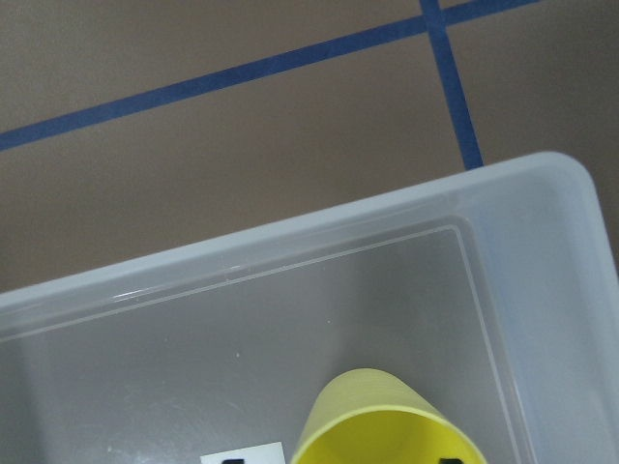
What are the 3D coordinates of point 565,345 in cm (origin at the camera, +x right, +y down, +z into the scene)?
(10.5, 4.6, 18.5)

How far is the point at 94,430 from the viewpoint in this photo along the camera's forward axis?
0.25m

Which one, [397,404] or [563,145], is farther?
[563,145]

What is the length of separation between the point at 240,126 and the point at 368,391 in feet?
0.51

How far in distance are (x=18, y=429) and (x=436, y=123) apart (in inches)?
11.43

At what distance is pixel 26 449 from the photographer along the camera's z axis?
25.2 cm

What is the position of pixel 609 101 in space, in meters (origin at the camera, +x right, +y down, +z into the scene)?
(0.162, -0.072, 0.242)

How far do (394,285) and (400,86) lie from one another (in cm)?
11.0

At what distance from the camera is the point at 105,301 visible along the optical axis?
0.25 metres

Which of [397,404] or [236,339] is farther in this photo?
[236,339]

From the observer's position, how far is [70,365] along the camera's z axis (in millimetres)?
252

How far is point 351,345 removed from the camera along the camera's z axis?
24.4 cm

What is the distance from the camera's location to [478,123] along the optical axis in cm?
24.6

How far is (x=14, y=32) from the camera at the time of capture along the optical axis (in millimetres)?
261

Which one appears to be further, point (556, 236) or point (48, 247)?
point (48, 247)

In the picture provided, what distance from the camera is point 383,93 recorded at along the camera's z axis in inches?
9.79

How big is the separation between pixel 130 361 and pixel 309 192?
0.450 ft

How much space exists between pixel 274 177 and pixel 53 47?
150 millimetres

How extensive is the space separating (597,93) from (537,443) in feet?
0.62

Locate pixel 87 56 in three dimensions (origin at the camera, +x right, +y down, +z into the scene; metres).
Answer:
(-0.128, -0.103, 0.258)

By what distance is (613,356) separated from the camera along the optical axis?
14.7cm
